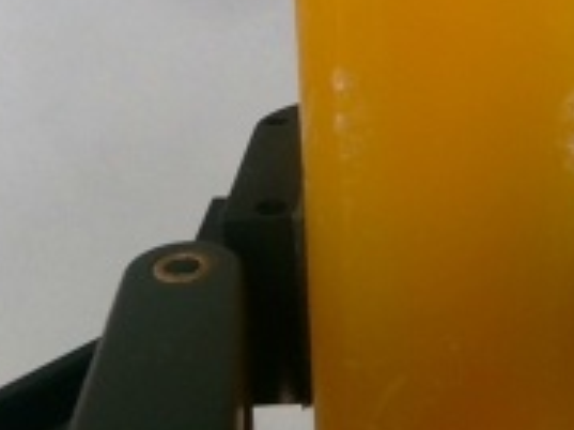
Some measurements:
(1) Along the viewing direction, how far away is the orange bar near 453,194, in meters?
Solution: 0.072m
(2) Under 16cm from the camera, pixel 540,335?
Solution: Yes
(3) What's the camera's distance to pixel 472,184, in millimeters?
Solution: 71mm
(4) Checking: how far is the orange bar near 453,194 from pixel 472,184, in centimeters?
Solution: 0.2cm
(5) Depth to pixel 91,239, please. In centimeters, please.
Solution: 22.9cm
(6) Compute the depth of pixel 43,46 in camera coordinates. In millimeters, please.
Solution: 239mm
